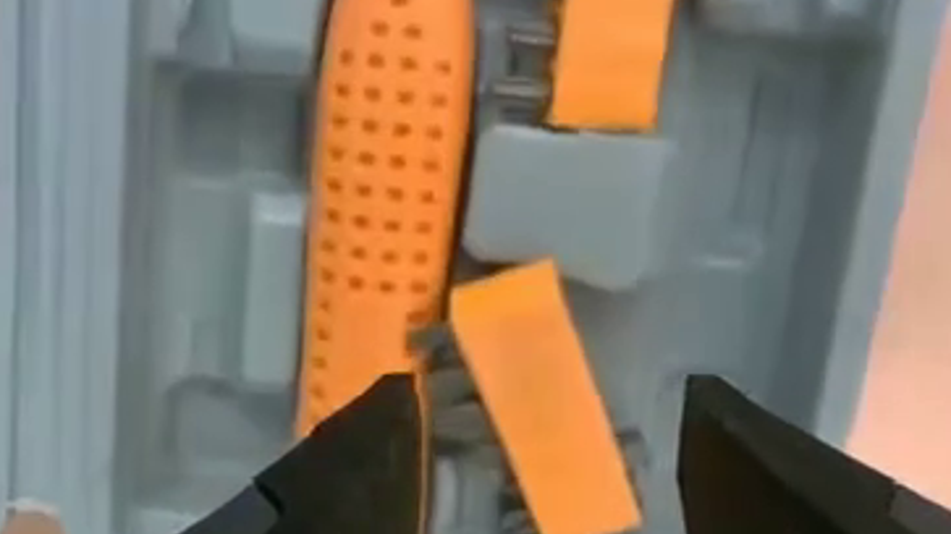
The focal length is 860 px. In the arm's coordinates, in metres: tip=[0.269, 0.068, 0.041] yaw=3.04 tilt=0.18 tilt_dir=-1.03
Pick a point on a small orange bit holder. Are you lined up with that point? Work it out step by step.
Small orange bit holder: pixel (543, 399)
Where the gripper would land: (579, 366)
Error right in the image ~ -0.006 m
Error up in the image ~ -0.005 m
Image right, in the arm's axes = (cos(yaw), sin(yaw)) = (cos(3.04), sin(3.04)) = (-0.995, 0.101)
Image up, in the arm's axes = (-sin(yaw), cos(yaw)) = (-0.101, -0.995)
Move = error right * image right + error up * image up = -0.006 * (-0.995, 0.101) + (-0.005) * (-0.101, -0.995) = (0.006, 0.004) m
Target = tip + move = (0.269, 0.068) + (0.006, 0.004) = (0.275, 0.072) m
Length of the move = sqrt(0.006**2 + 0.004**2) = 0.007 m
Lined up (within 0.02 m)? 0.007 < 0.02, so yes
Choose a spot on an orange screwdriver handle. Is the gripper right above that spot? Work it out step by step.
Orange screwdriver handle: pixel (370, 202)
Where the gripper would land: (579, 366)
Error right in the image ~ -0.032 m
Error up in the image ~ 0.026 m
Image right, in the arm's axes = (cos(yaw), sin(yaw)) = (cos(3.04), sin(3.04)) = (-0.995, 0.101)
Image up, in the arm's axes = (-sin(yaw), cos(yaw)) = (-0.101, -0.995)
Move = error right * image right + error up * image up = -0.032 * (-0.995, 0.101) + 0.026 * (-0.101, -0.995) = (0.029, -0.029) m
Target = tip + move = (0.269, 0.068) + (0.029, -0.029) = (0.298, 0.039) m
Length of the move = sqrt(0.029**2 + (-0.029)**2) = 0.041 m
Lined up (within 0.02 m)? 0.041 >= 0.02, so no
